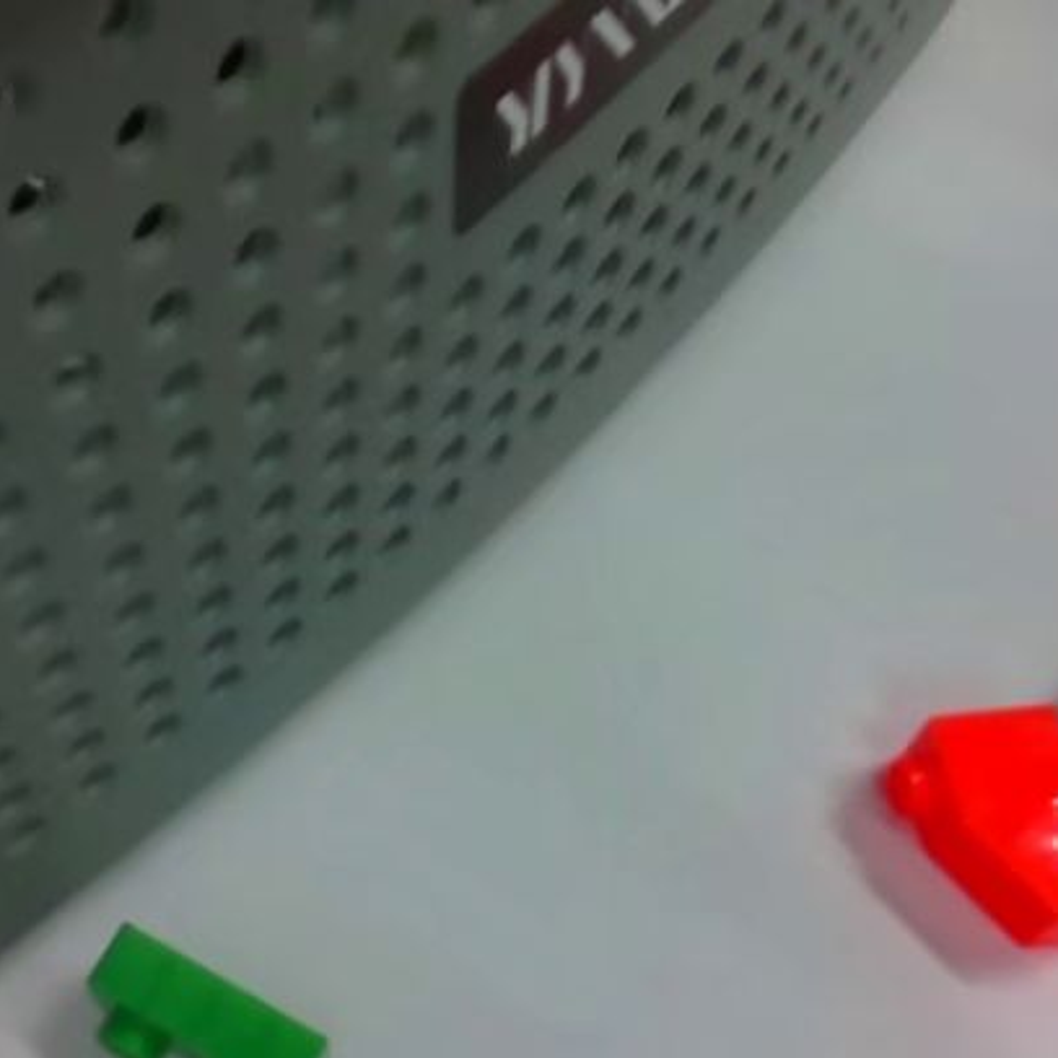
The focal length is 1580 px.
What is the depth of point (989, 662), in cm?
25.0
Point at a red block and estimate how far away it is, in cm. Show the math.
Location: (991, 789)
Endpoints: (959, 716), (1042, 945)
Apparent span = √((1042 - 959)² + (945 - 716)²) = 244 px
Actual span ≈ 3.3 cm
Distance = focal length · actual span / apparent span = 1580 · 3.3 / 244 = 21.4 cm
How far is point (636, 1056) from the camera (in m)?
0.219
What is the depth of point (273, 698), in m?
0.219
